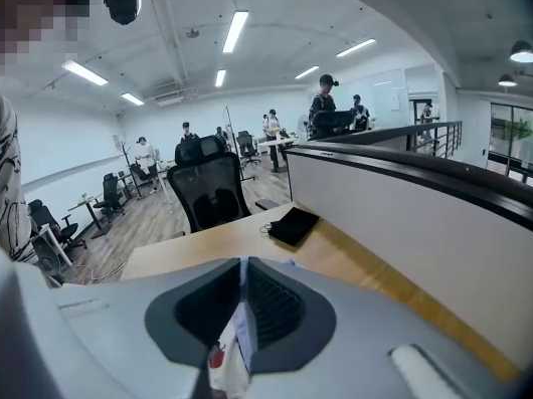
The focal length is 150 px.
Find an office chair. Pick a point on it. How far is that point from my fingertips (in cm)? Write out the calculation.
Where the fingertips would meet: at (237, 256), depth ≈ 10.7 cm
Office chair: at (211, 190), depth ≈ 107.0 cm
Ahead = object depth - fingertip depth = 107.0 - 10.7 = 96.3 cm
Right of the fingertips ≈ -24.4 cm
Down from the fingertips ≈ -1.5 cm
Distance = √(ahead² + right² + down²) = √(96.3² + (-24.4)² + (-1.5)²) = 99.4 cm
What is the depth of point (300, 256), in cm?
41.0
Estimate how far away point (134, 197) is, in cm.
435.6
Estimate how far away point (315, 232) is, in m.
0.49
